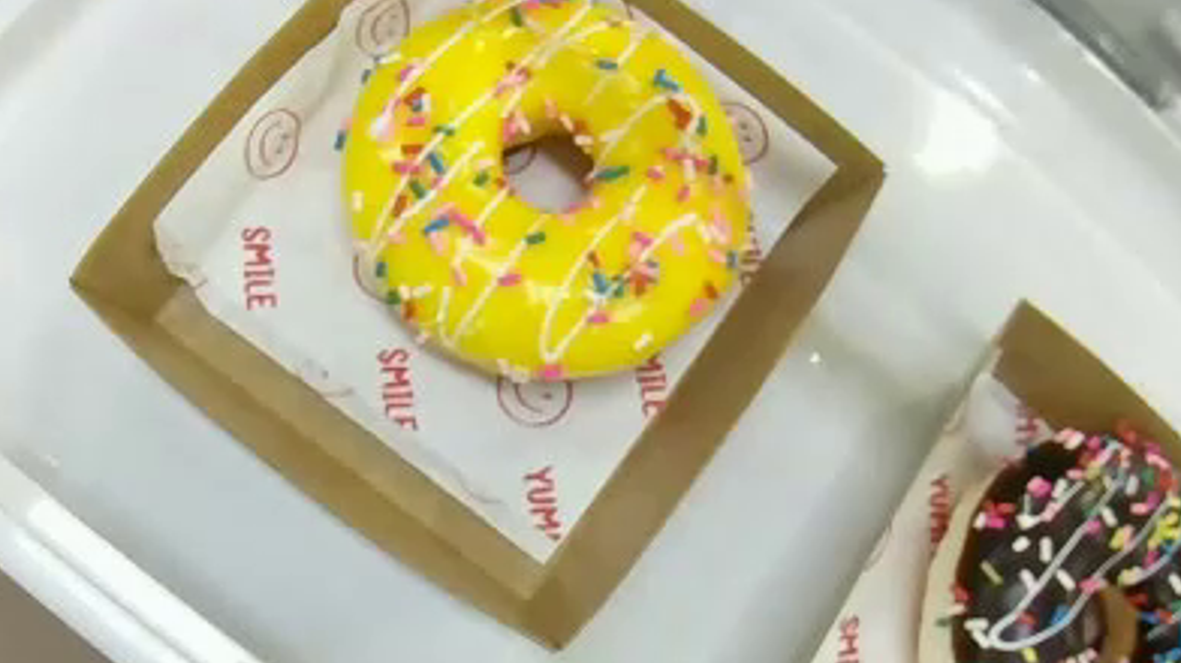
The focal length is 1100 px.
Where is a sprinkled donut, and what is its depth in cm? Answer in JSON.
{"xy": [531, 293], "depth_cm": 22.4}
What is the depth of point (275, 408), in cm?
24.3
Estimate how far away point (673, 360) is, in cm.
25.4
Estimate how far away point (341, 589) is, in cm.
24.1
